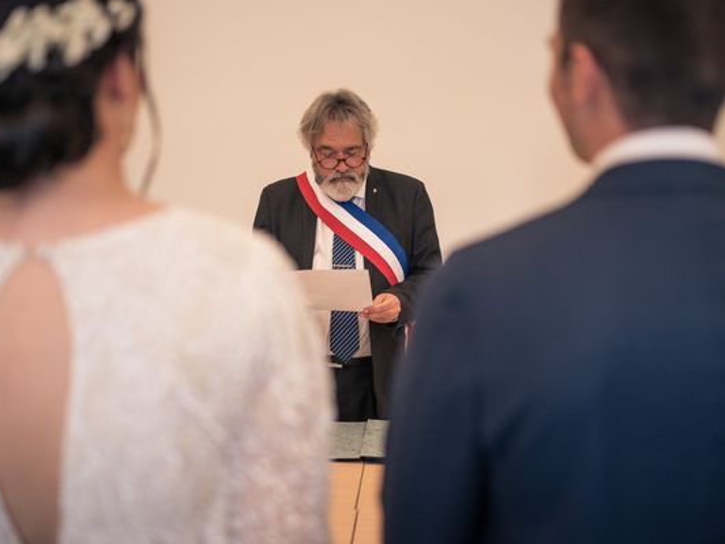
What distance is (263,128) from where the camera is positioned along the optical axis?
3.51m

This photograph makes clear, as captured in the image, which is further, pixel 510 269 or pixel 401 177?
pixel 401 177

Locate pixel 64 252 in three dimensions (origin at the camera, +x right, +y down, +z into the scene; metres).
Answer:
(-0.28, -0.02, 0.71)

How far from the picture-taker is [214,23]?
345 cm

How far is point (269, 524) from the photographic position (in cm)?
79

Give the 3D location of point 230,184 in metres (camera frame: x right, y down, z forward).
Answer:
(-0.63, -0.42, 3.57)

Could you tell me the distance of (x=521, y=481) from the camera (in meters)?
0.74

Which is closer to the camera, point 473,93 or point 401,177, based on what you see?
point 401,177

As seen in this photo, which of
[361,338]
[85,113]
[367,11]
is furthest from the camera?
[367,11]

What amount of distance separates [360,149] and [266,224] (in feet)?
1.40

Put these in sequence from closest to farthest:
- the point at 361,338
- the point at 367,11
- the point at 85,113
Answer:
1. the point at 85,113
2. the point at 361,338
3. the point at 367,11

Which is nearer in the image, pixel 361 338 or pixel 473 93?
pixel 361 338

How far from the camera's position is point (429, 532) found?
0.81 meters

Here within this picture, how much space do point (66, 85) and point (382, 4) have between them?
116 inches

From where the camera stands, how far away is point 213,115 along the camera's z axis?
11.5 feet

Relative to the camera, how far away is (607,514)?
724mm

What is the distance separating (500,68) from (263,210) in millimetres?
1451

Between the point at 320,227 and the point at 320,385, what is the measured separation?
1860mm

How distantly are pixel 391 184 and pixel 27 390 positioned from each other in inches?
82.4

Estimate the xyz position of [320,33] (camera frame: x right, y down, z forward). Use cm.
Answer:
(-19, -110, 344)

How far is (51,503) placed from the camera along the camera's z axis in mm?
736

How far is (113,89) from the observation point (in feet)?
2.37

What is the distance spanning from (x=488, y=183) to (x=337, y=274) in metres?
1.56
